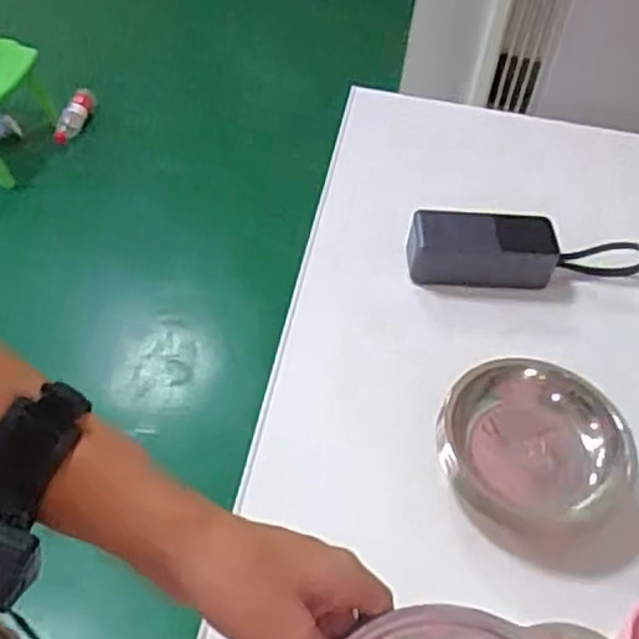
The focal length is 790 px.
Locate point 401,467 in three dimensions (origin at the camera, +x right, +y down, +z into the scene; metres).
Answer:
(0.074, 0.133, 0.737)

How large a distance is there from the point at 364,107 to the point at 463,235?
0.903ft

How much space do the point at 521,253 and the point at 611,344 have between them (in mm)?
118

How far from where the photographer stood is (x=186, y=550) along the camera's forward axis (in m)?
0.375

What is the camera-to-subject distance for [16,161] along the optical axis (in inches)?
92.31

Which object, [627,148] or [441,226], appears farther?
[627,148]

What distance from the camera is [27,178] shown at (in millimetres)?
2350

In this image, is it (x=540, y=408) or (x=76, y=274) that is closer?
(x=540, y=408)

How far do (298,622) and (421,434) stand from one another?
376 millimetres

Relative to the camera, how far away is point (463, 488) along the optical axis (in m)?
0.594

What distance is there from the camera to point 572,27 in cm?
129.2

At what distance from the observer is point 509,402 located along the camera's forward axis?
634mm

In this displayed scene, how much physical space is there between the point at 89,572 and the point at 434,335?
0.821m

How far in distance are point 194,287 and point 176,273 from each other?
3.05 inches

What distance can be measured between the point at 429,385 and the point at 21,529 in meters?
0.461

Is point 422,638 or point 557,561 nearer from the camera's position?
point 422,638

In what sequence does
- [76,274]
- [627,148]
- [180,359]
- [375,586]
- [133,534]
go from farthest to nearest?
[76,274] → [180,359] → [627,148] → [375,586] → [133,534]

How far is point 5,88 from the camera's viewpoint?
232.2 cm

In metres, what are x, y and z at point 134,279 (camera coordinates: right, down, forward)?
(-0.546, -0.118, 2.318)

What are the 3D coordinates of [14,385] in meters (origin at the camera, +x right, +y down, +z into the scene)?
(-0.151, 0.032, 0.390)

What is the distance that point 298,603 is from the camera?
1.267 feet

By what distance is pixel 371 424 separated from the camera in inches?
29.93

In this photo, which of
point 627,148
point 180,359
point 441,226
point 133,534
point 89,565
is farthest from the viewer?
point 180,359
